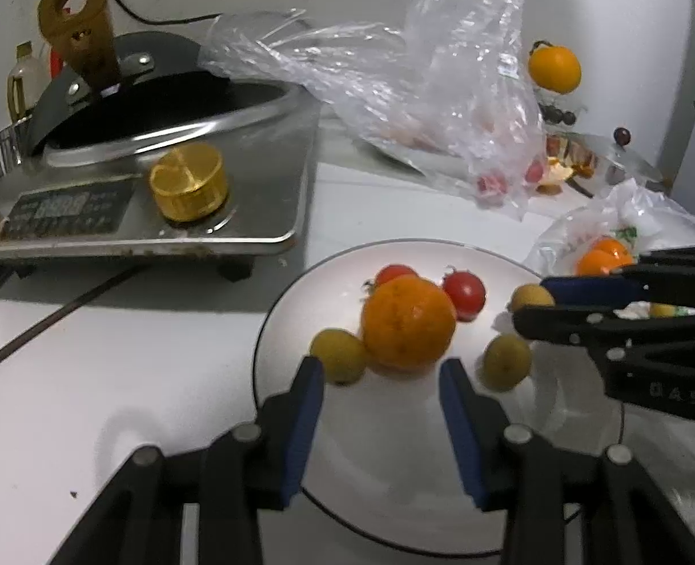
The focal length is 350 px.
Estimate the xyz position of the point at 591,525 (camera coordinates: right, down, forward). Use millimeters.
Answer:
(49, 52, 46)

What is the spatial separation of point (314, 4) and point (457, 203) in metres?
0.423

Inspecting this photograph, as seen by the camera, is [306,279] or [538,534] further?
[306,279]

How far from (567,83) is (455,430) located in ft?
1.965

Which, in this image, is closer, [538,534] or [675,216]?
[538,534]

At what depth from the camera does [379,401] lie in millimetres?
155

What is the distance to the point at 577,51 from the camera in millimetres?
491

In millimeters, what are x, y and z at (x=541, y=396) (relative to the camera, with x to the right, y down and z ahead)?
(99, 60, 155)

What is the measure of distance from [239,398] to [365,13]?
0.587 metres

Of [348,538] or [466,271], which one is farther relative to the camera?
[466,271]

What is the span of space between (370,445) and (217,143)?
20.3cm

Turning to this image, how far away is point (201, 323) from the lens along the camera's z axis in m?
0.198

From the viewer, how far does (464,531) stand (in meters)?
0.096

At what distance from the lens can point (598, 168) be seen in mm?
364

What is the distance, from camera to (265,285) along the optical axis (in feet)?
0.747

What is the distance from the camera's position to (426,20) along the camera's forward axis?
0.761 ft

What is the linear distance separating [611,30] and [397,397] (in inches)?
34.13

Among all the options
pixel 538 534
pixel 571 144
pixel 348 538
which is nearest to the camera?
pixel 538 534

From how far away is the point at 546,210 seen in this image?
343 mm

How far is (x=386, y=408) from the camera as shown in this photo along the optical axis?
0.152m

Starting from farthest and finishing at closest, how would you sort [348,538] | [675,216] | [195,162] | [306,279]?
[675,216] > [306,279] > [195,162] > [348,538]

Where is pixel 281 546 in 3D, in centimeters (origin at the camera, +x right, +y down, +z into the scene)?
(-2.9, 10.3, 10.8)

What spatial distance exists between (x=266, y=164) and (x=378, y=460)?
16.0 centimetres
